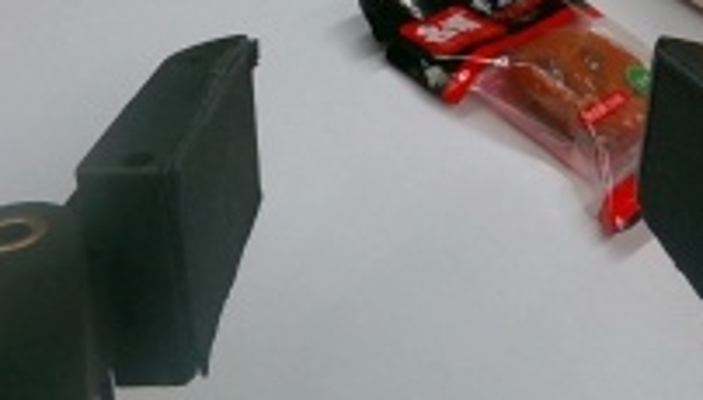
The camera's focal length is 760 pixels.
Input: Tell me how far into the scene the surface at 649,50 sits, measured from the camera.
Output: 346 mm
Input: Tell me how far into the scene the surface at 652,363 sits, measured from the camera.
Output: 247 mm
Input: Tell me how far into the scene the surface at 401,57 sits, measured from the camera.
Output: 323 mm
